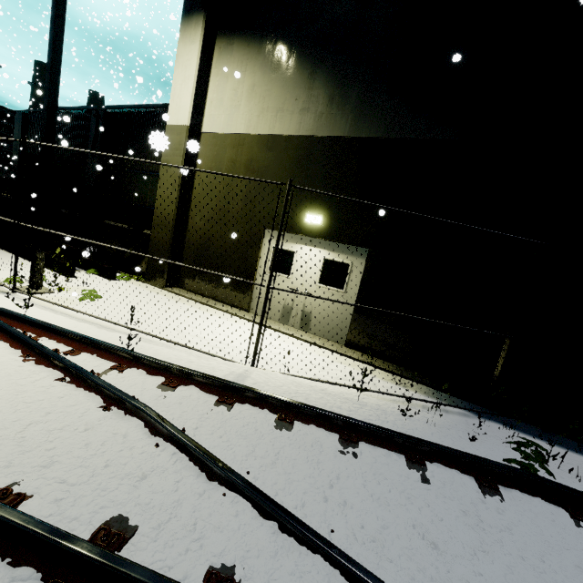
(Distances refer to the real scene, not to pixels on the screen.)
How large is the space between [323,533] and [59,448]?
218 cm

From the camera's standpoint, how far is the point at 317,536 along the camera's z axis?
1952 mm

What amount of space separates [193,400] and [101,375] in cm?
120

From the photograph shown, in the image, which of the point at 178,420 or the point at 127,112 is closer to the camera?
the point at 178,420

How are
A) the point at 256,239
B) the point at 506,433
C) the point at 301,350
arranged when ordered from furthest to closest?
the point at 256,239 → the point at 301,350 → the point at 506,433

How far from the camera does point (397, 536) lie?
221 centimetres

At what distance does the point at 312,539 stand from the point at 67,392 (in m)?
2.81

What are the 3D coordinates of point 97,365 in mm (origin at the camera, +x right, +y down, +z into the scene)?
(-2449, 939, 3688)

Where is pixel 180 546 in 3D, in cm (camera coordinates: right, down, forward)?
(-69, 158, 181)

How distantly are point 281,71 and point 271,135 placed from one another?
1.63 meters

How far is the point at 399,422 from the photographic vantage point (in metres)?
3.83

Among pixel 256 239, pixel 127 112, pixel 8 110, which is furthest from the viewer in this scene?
pixel 8 110

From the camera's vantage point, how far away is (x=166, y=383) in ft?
11.7

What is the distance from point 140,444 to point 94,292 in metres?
5.47

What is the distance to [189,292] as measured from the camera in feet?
31.0

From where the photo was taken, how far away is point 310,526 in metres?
2.00

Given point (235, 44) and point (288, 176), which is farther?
point (235, 44)

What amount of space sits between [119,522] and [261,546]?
930mm

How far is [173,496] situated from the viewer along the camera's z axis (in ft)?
6.96

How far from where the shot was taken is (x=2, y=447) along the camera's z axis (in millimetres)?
2260

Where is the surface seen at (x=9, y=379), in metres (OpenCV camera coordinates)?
(-3.02, 0.94, 3.12)

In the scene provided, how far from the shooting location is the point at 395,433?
322 cm
